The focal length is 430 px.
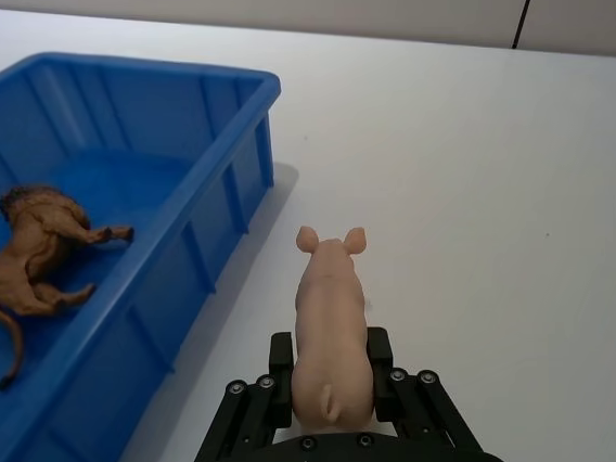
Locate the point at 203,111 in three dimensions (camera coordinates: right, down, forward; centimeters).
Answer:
(-7.0, -8.0, 28.7)

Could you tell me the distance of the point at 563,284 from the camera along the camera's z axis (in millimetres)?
231

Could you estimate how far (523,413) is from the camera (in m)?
0.184

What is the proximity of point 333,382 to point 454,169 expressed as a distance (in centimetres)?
21.3

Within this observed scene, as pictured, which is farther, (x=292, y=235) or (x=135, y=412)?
(x=292, y=235)

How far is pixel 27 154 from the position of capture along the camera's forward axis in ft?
0.955

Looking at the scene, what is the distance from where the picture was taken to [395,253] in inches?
9.98

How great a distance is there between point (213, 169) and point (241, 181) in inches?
1.90

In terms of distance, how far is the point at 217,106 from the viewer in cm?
28.1

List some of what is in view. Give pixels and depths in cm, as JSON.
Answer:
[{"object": "reddish-brown doll", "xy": [33, 252], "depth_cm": 22.1}, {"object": "pale pink pig doll", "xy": [330, 321], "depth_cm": 15.6}, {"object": "blue box", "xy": [157, 68], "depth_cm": 27.6}, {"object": "white table", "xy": [491, 192], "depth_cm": 28.8}]

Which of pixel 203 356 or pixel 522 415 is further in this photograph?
pixel 203 356

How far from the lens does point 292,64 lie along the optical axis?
0.433 metres

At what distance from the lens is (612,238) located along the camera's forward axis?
0.832 ft

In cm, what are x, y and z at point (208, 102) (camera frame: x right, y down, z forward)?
(-6.5, -8.4, 28.1)

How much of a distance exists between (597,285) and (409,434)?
17.1cm

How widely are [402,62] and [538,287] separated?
28.2cm

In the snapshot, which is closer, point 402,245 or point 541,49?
point 402,245

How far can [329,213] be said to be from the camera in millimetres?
281
